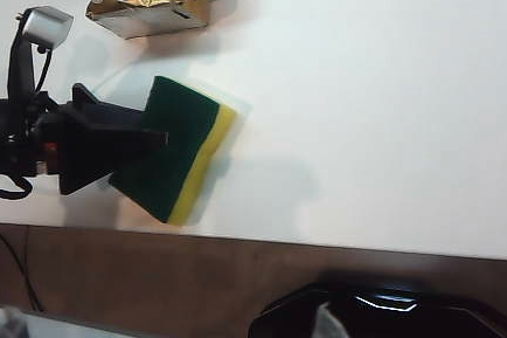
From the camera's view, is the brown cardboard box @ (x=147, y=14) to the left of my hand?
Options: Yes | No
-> Yes
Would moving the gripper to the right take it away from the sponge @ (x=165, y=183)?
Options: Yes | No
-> Yes
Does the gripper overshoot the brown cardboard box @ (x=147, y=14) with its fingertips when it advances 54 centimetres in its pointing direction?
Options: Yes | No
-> Yes
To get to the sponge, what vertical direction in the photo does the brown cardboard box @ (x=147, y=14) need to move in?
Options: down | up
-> down
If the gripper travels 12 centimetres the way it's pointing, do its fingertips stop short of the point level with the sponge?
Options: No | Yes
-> Yes
